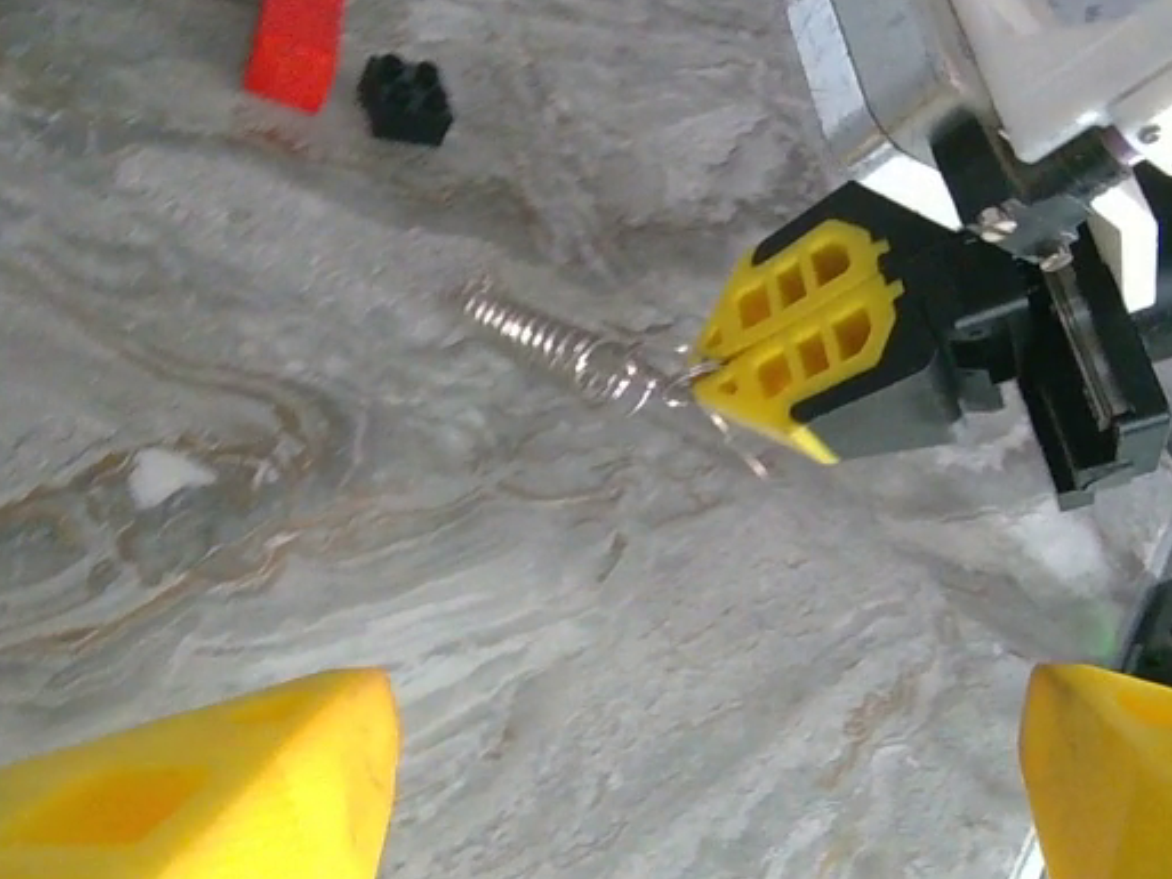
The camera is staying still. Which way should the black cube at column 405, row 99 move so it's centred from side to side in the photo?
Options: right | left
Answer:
right
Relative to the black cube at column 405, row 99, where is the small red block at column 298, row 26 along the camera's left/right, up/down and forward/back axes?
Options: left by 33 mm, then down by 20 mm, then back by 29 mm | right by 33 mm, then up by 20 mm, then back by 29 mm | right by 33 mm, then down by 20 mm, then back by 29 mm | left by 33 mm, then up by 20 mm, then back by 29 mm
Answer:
left by 33 mm, then up by 20 mm, then back by 29 mm
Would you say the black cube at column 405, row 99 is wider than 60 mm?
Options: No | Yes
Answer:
No
